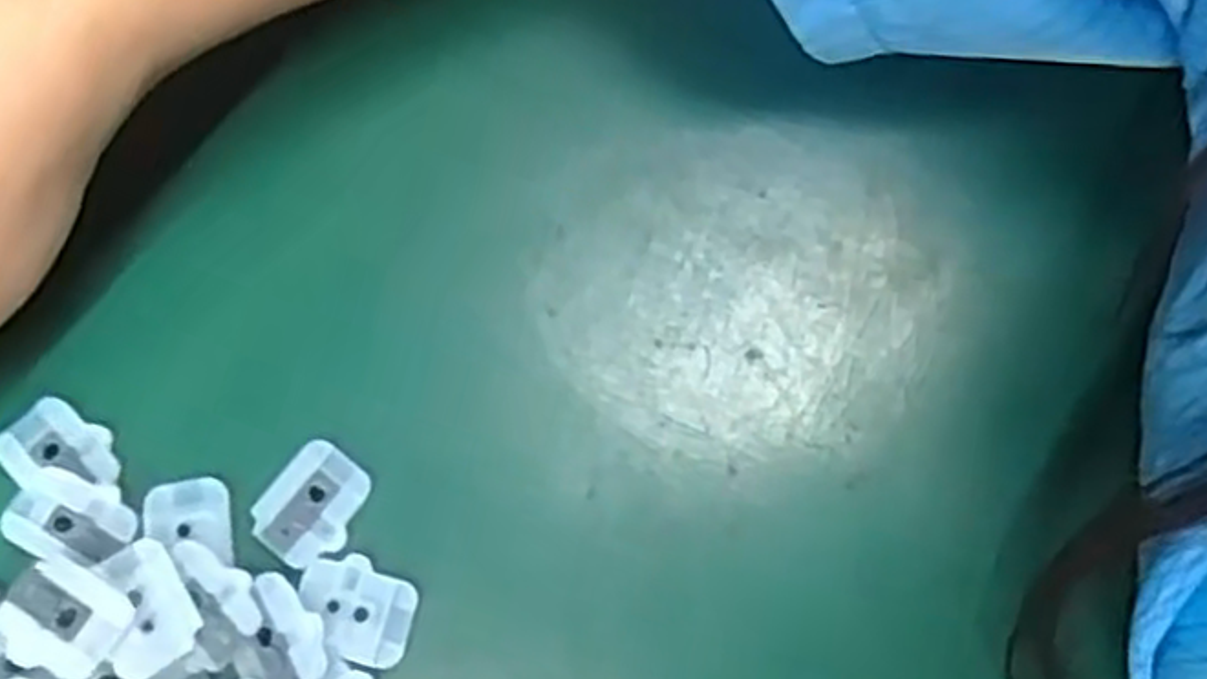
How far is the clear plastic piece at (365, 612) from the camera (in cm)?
21.7
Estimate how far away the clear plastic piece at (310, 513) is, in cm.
22.6
